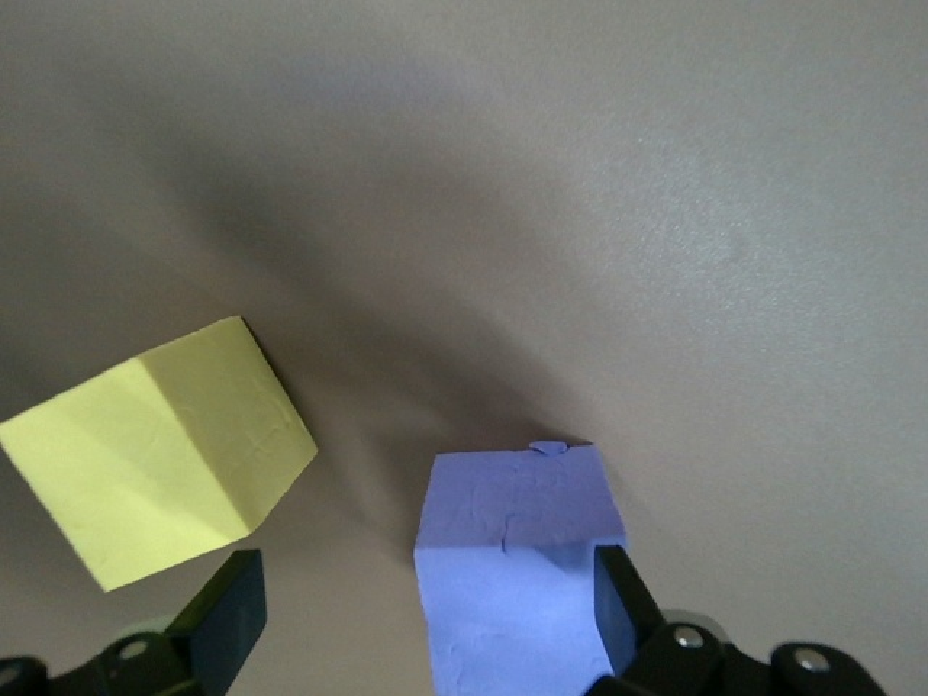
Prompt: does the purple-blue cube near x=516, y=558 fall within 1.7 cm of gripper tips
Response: No.

